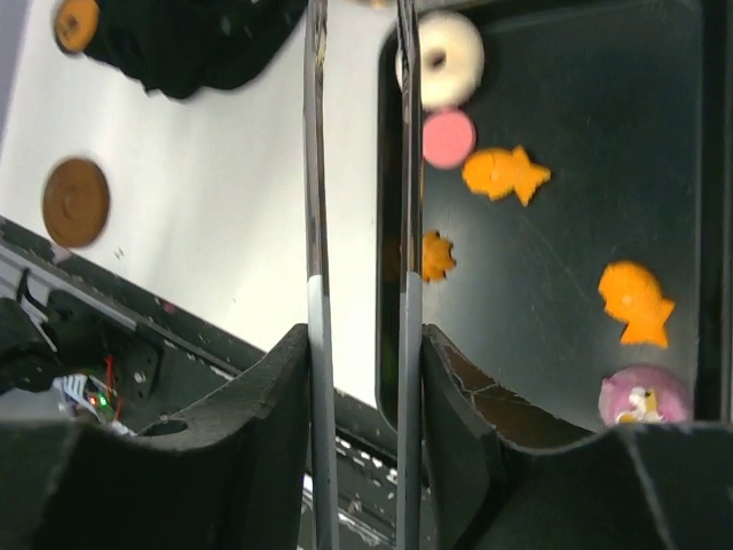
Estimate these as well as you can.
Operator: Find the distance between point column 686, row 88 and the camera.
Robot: 32.7 cm.
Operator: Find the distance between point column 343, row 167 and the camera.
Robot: 44.1 cm.
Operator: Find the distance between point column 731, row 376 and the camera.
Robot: 29.9 cm.
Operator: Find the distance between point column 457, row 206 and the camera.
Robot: 39.6 cm.
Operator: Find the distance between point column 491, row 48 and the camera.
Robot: 38.3 cm.
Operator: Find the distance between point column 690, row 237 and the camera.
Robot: 32.6 cm.
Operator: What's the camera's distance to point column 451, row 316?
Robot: 39.8 cm.
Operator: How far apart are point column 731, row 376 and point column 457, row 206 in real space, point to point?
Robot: 21.4 cm.
